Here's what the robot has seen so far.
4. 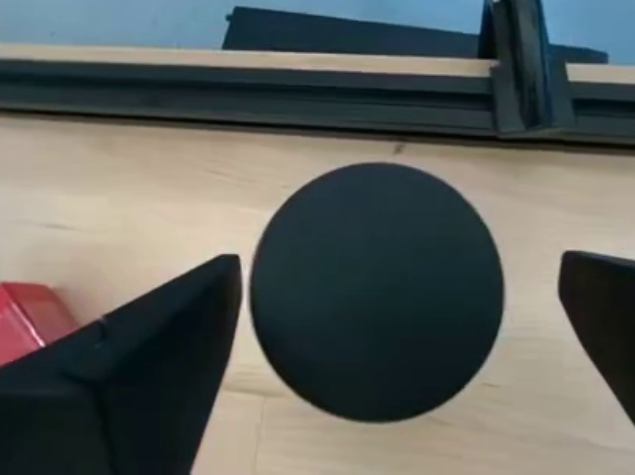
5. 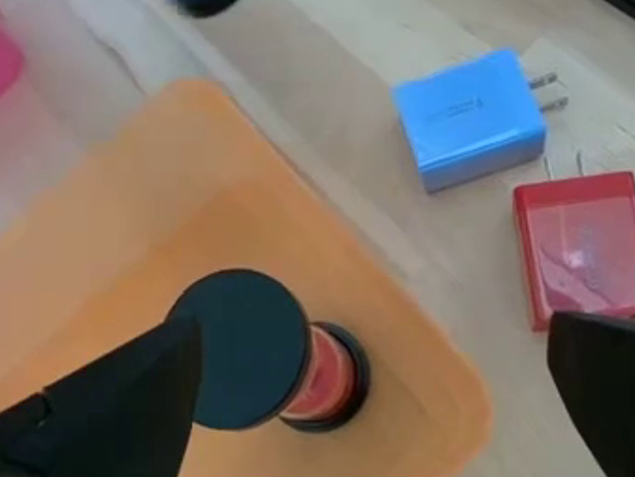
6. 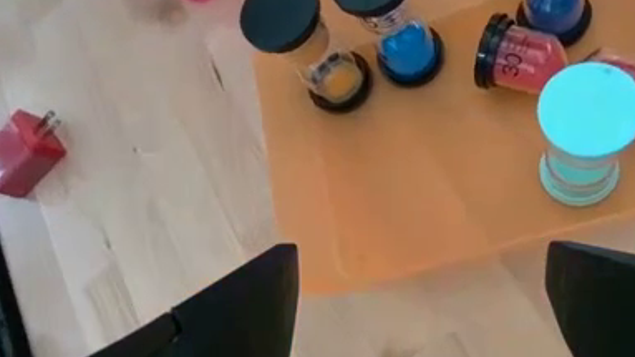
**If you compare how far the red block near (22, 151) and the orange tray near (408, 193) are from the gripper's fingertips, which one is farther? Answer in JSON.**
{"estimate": "red block"}

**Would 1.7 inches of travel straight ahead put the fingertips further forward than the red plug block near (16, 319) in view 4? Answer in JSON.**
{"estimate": false}

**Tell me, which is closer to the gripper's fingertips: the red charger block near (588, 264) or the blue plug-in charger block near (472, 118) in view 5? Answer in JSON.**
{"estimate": "red charger block"}

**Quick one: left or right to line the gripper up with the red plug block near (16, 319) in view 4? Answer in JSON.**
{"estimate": "left"}

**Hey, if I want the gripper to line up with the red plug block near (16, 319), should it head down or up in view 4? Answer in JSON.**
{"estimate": "down"}

